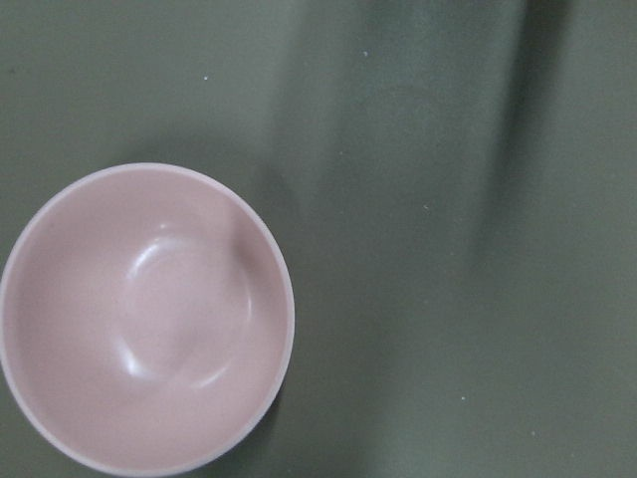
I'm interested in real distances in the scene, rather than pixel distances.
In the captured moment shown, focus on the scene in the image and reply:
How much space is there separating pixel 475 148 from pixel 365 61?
78mm

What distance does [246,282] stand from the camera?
0.255m

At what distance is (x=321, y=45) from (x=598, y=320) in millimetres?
211

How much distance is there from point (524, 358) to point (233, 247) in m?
0.167

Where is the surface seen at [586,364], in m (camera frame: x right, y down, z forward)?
(0.140, 0.067, 0.241)

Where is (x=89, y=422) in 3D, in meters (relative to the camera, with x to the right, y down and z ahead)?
(-0.109, 0.087, 0.217)

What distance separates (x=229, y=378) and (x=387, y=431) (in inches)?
3.52

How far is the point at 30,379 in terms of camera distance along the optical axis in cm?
21.0

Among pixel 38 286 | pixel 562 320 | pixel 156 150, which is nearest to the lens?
pixel 38 286

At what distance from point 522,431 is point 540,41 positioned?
0.210m

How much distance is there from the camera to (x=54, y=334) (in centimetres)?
22.9

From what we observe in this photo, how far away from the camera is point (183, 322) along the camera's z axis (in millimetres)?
257

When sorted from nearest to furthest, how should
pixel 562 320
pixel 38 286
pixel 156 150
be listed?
pixel 38 286 < pixel 562 320 < pixel 156 150

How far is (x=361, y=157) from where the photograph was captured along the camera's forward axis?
0.836 ft

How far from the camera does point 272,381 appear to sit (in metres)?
0.203

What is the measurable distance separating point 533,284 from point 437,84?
120mm

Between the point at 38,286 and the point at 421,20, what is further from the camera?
the point at 421,20

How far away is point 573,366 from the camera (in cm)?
24.2

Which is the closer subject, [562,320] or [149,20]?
[562,320]

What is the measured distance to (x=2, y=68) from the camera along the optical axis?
27.2 cm

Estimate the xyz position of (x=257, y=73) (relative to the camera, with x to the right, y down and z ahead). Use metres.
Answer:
(-0.035, -0.093, 0.261)

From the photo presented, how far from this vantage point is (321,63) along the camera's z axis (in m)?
0.259

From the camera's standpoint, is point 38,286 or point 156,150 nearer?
point 38,286
